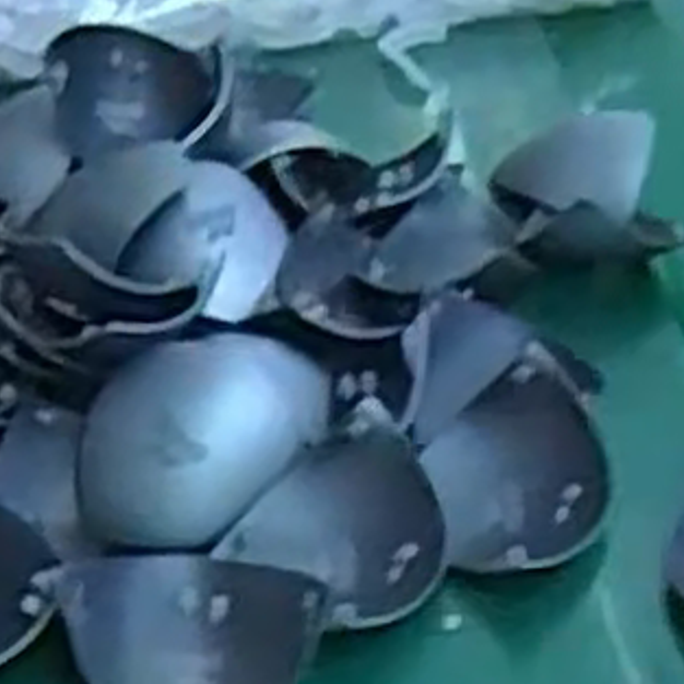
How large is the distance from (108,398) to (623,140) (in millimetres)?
215

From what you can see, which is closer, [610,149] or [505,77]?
[610,149]

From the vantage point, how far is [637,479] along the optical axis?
431 mm

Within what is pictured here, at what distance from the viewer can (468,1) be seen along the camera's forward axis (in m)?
0.656

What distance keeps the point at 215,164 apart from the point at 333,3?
0.153 meters

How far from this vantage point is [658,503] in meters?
0.422

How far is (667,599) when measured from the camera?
1.326 feet

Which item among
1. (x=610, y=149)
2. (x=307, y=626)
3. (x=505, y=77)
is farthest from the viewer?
(x=505, y=77)

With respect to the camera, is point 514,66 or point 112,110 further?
point 514,66

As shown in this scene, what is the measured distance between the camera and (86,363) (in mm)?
464

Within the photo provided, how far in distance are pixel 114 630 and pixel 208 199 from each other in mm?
160

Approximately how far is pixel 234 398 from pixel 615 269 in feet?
0.513

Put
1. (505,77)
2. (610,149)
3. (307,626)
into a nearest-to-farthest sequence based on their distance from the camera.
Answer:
(307,626) → (610,149) → (505,77)

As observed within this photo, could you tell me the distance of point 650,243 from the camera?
512mm

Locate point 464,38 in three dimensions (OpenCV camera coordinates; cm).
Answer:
(5.0, -12.2, 65.7)

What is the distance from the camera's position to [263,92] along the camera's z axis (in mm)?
612

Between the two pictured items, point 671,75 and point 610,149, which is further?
point 671,75

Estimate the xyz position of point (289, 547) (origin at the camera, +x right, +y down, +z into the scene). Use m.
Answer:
(-0.014, 0.054, 0.420)

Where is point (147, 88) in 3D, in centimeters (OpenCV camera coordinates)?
(-6.5, -8.5, 55.9)

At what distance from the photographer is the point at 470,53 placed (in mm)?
656

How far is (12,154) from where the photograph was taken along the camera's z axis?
57.0 cm

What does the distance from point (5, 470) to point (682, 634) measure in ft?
0.585

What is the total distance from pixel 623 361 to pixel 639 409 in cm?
3.2
